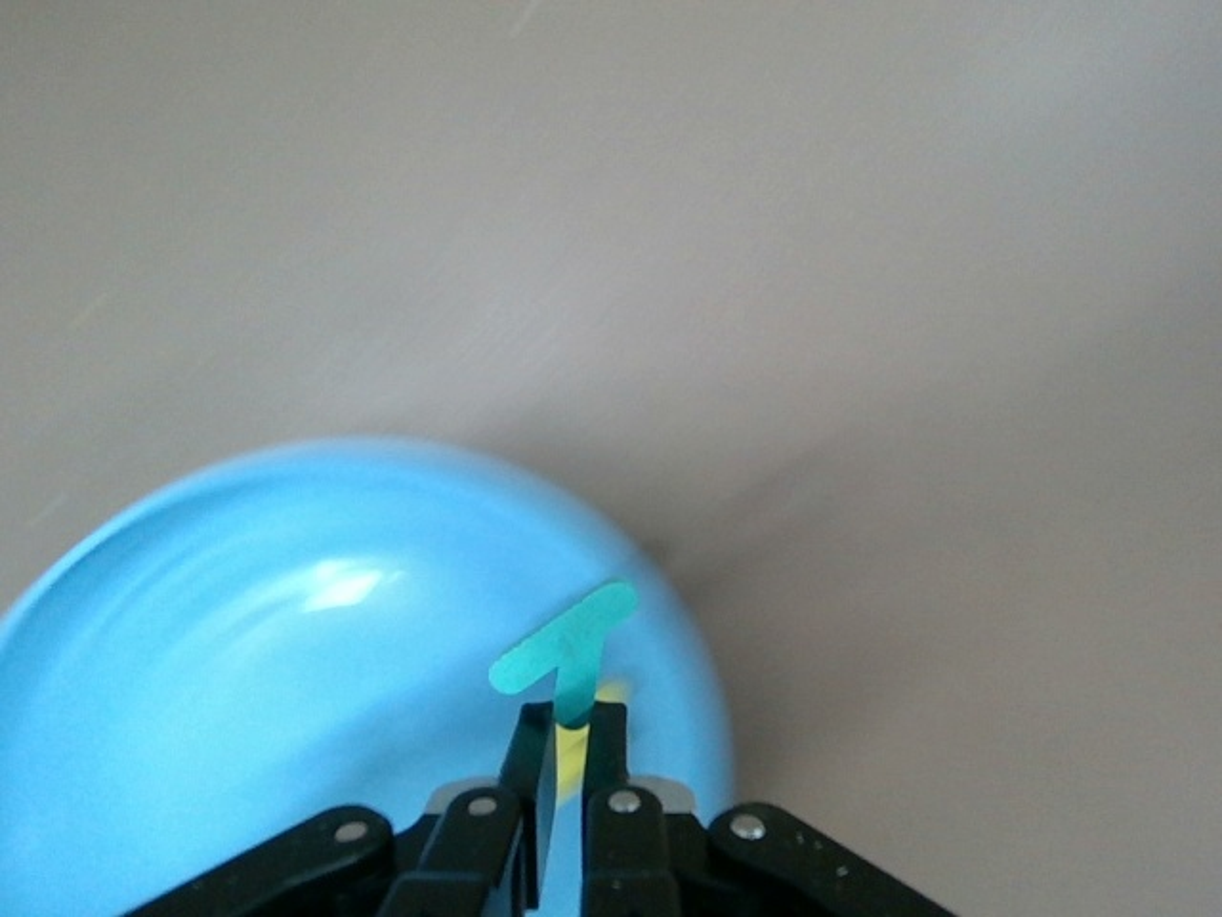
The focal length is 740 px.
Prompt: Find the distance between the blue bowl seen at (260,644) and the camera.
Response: 205 mm

